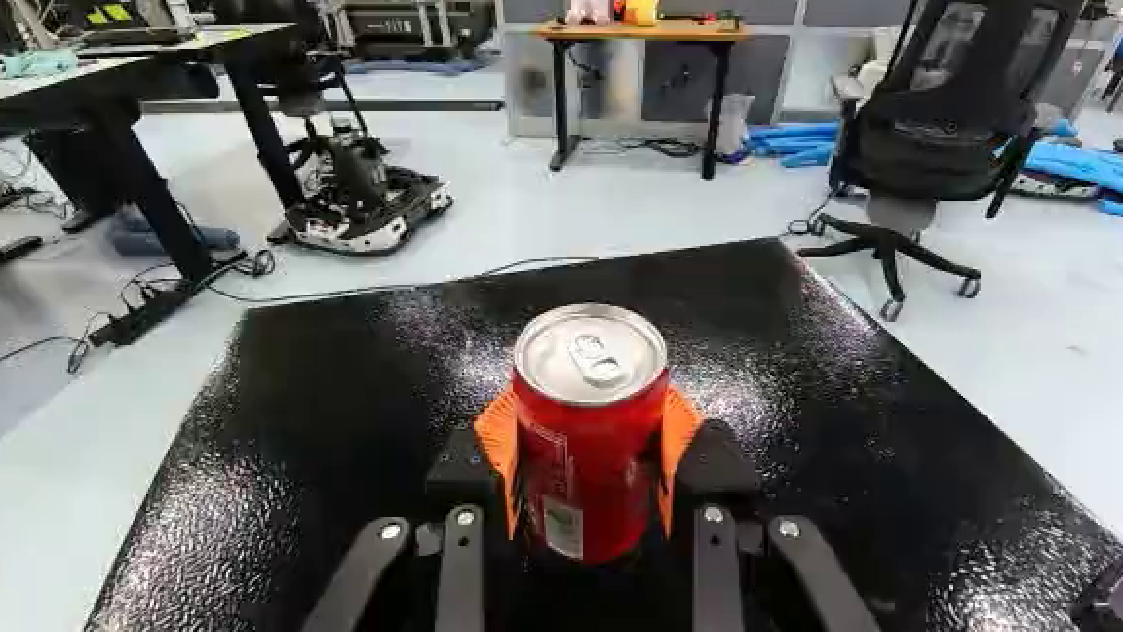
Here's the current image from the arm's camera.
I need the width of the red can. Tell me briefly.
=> Side to side, the width of the red can is about 5 centimetres.
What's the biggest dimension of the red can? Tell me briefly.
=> The span of the red can along its longest direction is 11 centimetres.
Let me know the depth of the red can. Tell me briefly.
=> The camera sees the red can at a depth of 16 centimetres.
